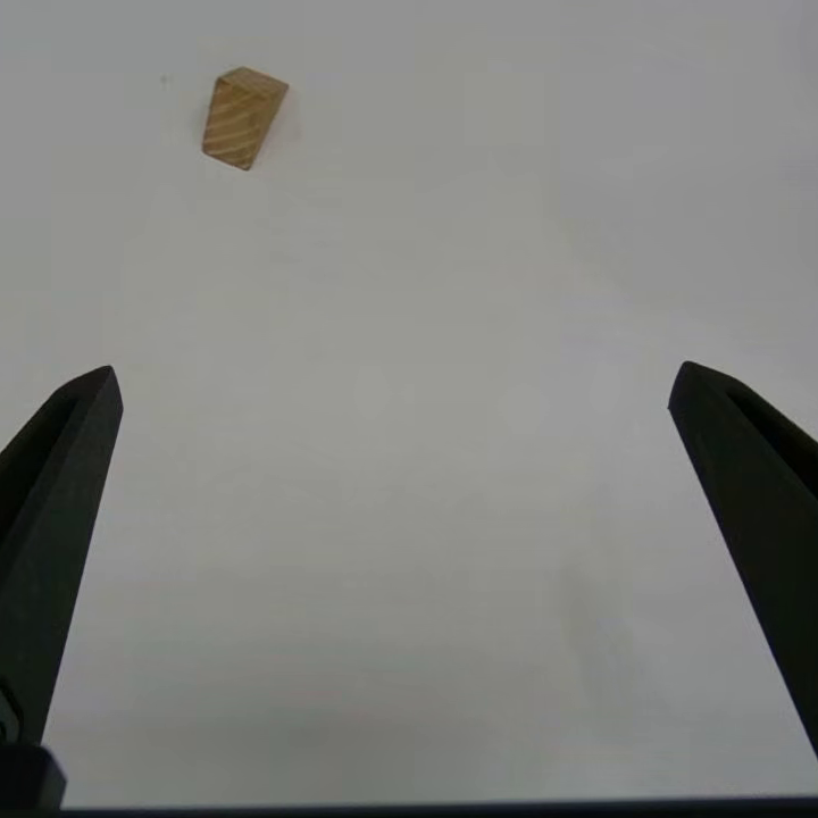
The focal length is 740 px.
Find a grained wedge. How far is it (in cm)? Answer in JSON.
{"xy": [244, 118], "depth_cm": 32.5}
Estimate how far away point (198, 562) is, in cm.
31.2
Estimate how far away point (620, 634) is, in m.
0.31
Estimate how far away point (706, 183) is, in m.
0.35
